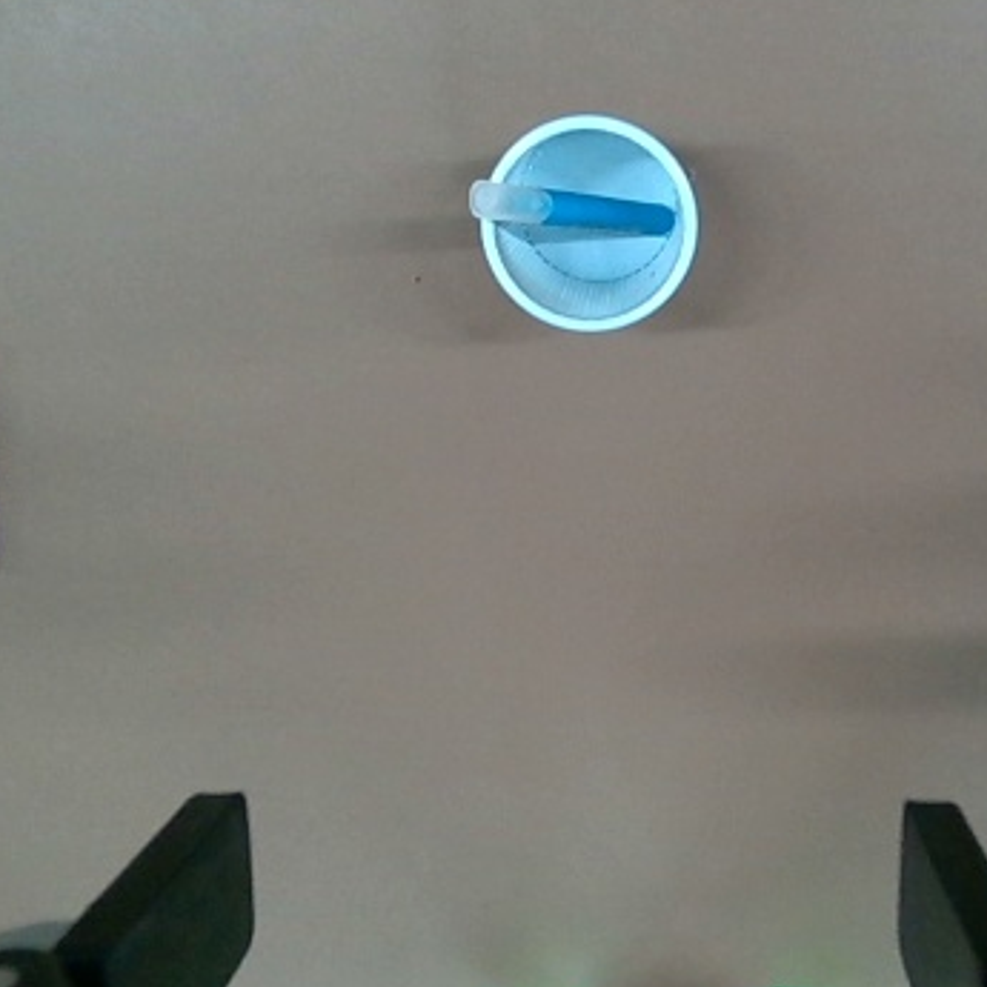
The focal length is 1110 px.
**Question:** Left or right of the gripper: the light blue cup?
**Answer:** left

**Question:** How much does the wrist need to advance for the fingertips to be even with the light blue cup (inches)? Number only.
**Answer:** 16.1

